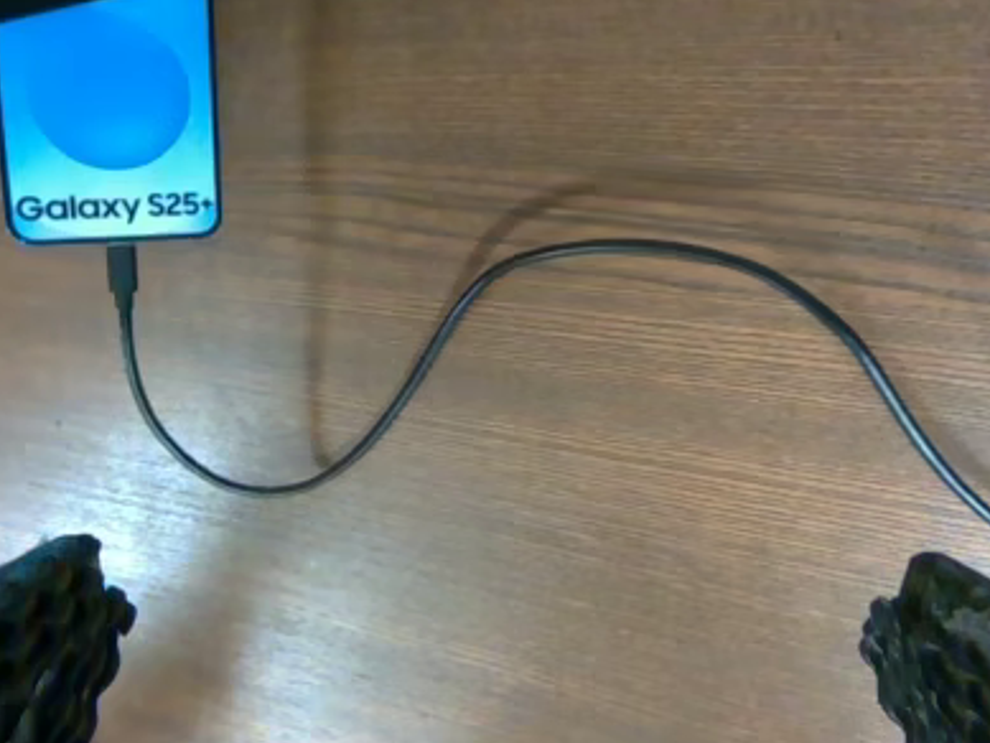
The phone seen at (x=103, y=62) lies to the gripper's left.
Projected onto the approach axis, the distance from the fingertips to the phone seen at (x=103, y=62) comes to 9.3 inches.
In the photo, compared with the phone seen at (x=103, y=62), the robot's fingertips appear lower.
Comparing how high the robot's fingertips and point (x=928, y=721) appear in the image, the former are higher.
